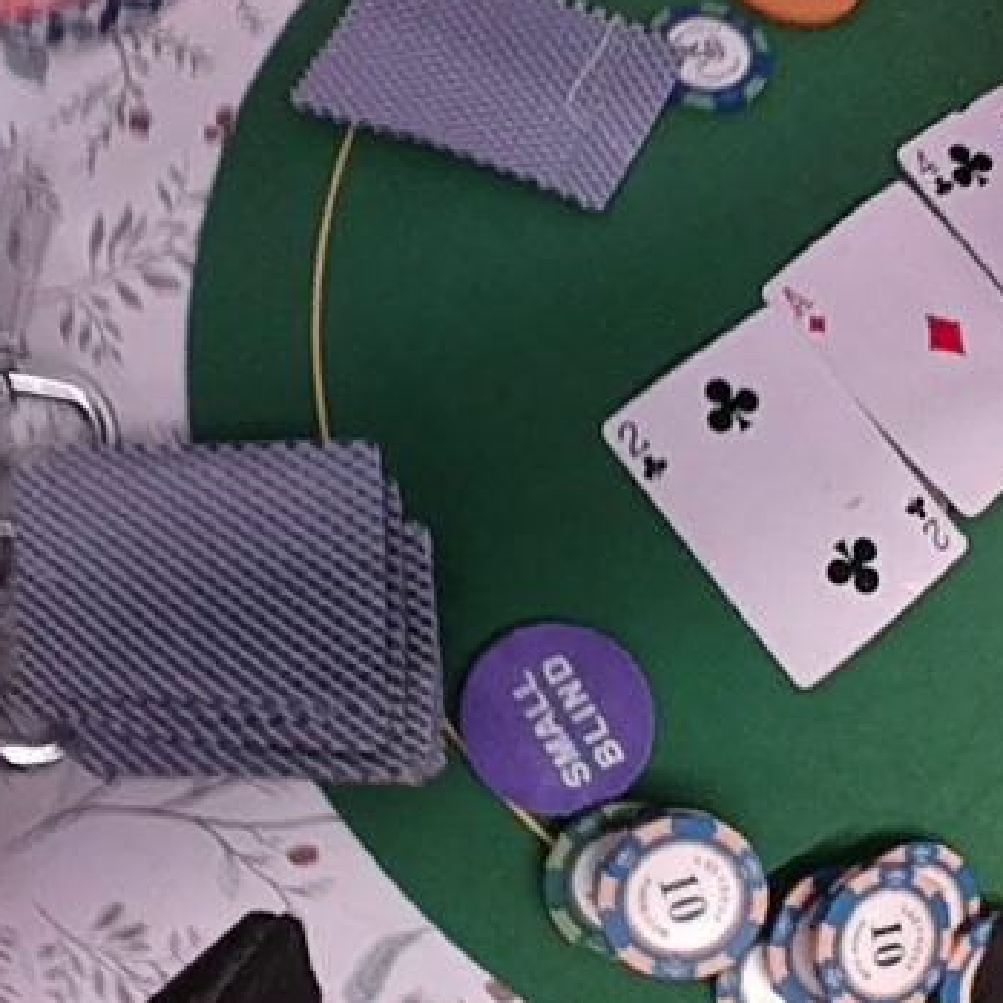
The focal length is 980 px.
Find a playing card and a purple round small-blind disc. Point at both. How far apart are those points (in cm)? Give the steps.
Playing card: at (751, 446), depth ≈ 25.0 cm
Purple round small-blind disc: at (558, 719), depth ≈ 22.9 cm
Offset across the image ≈ 8.1 cm
Depth offset = 25.0 - 22.9 = 2.1 cm
Distance = √(offset across the image² + depth offset²) = √(8.1² + 2.1²) = 8.4 cm
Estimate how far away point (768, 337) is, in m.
0.258
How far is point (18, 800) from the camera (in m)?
0.213
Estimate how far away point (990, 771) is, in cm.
24.2
